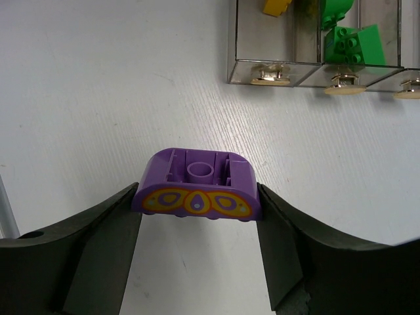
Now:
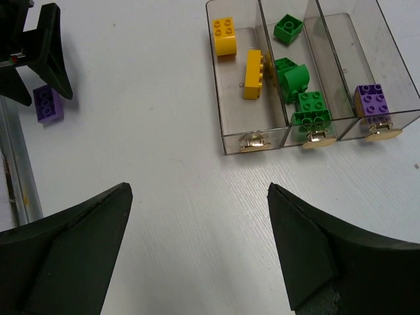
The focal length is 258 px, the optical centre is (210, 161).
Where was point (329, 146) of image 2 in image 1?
[348, 96]
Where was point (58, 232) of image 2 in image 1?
on the gripper
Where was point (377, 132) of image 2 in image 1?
[412, 89]
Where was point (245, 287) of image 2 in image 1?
[226, 233]
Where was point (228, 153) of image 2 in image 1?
[231, 82]
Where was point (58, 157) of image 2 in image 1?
out of view
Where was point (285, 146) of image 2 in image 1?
[300, 85]
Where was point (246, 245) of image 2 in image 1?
hidden
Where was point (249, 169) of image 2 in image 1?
[252, 106]
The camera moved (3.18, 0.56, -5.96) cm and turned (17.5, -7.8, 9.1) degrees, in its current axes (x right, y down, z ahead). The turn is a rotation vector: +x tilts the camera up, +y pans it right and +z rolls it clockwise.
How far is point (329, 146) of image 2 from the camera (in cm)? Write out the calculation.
Same point in image 1: (348, 96)
Lens distortion: small
With the camera's turn undone = (348, 96) rotated by (-17.5, 7.8, -9.1) degrees = (383, 149)
Parallax in x = 383 - 329 = 54 px
Pixels from centre = 383 - 210 = 173 px
Depth = (focal length * move right - pixels from centre * move ahead) / parallax = (258 * 3.18 - 173 * (-5.96)) / 54 = (820.44 - (-1031.08)) / 54 = 1851.52 / 54 = 34.3 cm
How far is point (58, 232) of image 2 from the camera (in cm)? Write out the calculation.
Same point in image 1: it moves with the camera, so can't triangulate
Estimated depth: about 8.0 cm
